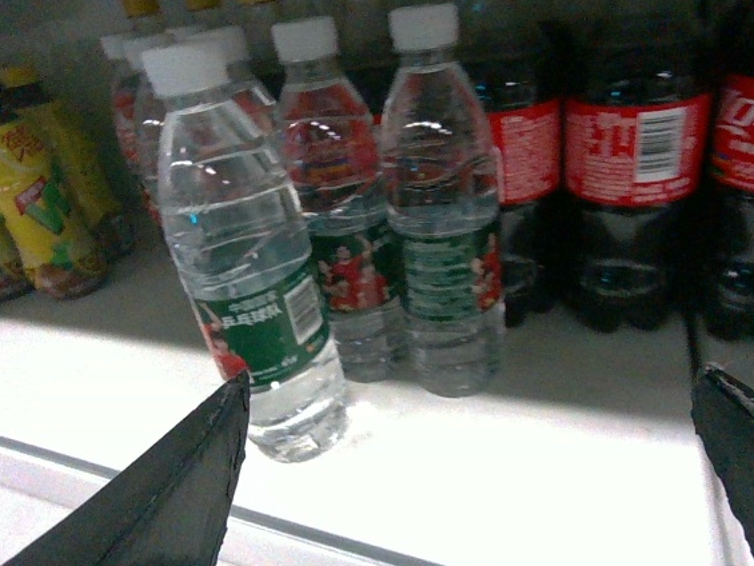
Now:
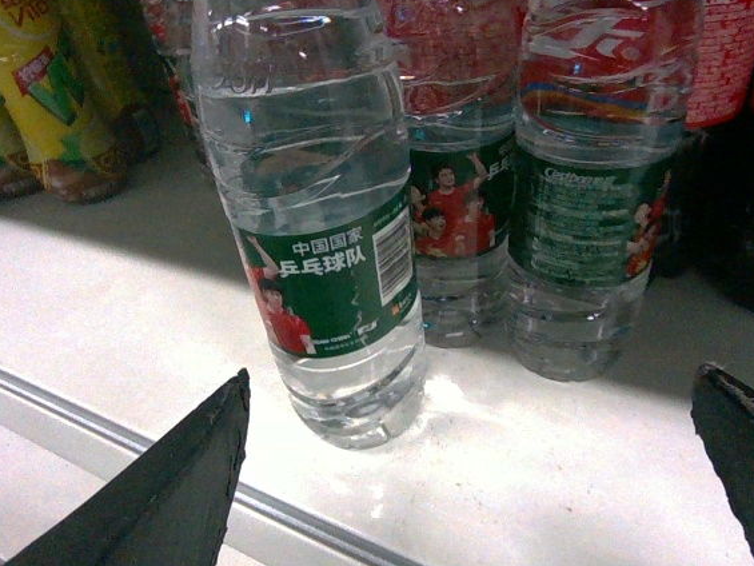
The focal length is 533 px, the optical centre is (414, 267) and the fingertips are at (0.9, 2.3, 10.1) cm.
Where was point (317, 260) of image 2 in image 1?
[247, 314]
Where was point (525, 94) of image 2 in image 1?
[387, 192]
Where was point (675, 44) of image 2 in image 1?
[473, 153]
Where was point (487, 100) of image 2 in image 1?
[365, 197]
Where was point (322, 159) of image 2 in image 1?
[246, 248]
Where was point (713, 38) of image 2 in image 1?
[516, 143]
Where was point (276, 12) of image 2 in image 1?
[210, 156]
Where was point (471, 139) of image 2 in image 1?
[357, 224]
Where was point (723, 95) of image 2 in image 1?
[536, 178]
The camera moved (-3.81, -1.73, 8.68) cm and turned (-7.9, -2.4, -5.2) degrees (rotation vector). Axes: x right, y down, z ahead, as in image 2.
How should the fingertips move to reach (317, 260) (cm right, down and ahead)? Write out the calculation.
Same point in image 1: (247, 314)
Lens distortion: small
Without the rotation = (247, 314) rotated by (7.9, 2.4, 5.2) degrees = (271, 226)
Parallax in x = 271 - 317 = -46 px
Pixels from centre = 271 - 414 = -143 px
Depth = (focal length × move right - pixels from centre × move ahead) / parallax = (533 × (-3.81) - (-143) × 8.68) / (-46) = (-2030.73 - (-1241.24)) / (-46) = -789.49 / (-46) = 17.2 cm
Right of the camera = (x - centre x) × depth / focal length = (317 - 414) × 17.2 / 533 = -3.1 cm
Down from the camera = (y - centre y) × depth / focal length = (260 - 267) × 17.2 / 533 = -0.2 cm
From the fingertips = (right, down, depth) - fingertips = (-3.1, -0.2, 17.2) - (0.9, 2.3, 10.1) = (-4.0, -2.5, 7.1) cm
Is that point where the fingertips would close? no
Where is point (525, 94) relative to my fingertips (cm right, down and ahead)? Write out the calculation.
Same point in image 1: (387, 192)
Lens distortion: small
Without the rotation = (387, 192) rotated by (7.9, 2.4, 5.2) degrees = (419, 114)
Parallax in x = 419 - 525 = -106 px
Pixels from centre = 419 - 414 = 5 px
Depth = (focal length × move right - pixels from centre × move ahead) / parallax = (533 × (-3.81) - 5 × 8.68) / (-106) = (-2030.73 - 43.4) / (-106) = -2074.13 / (-106) = 19.6 cm
Right of the camera = (x - centre x) × depth / focal length = (525 - 414) × 19.6 / 533 = 4.1 cm
Down from the camera = (y - centre y) × depth / focal length = (94 - 267) × 19.6 / 533 = -6.4 cm
From the fingertips = (right, down, depth) - fingertips = (4.1, -6.4, 19.6) - (0.9, 2.3, 10.1) = (3.2, -8.7, 9.5) cm
Is that point where the fingertips would close? no
